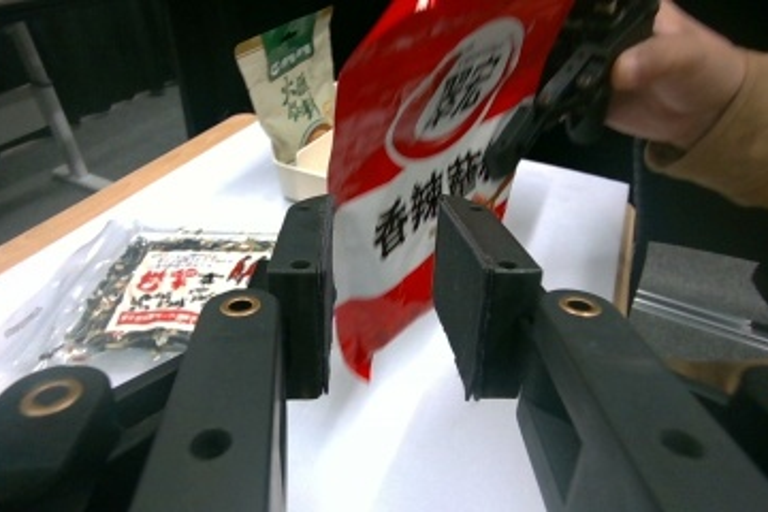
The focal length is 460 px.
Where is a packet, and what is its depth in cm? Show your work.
Pixel: (284, 60)
Opposite edges: (280, 27), (320, 133)
Size in the image = sqrt((320 - 280)^2 + (133 - 27)^2) = 113 px
True size ≈ 11.8 cm
Distance = focal length * true size / size in the image = 460 * 11.8 / 113 = 48.0 cm
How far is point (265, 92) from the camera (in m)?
0.456
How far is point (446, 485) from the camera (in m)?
0.278
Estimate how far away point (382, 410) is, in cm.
31.6
